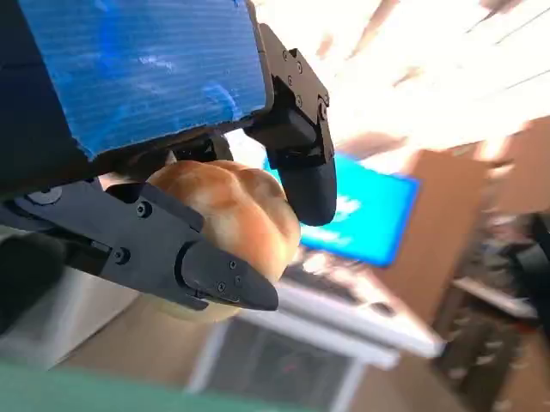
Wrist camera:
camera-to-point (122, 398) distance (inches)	16
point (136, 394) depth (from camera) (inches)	17
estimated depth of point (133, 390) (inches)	17
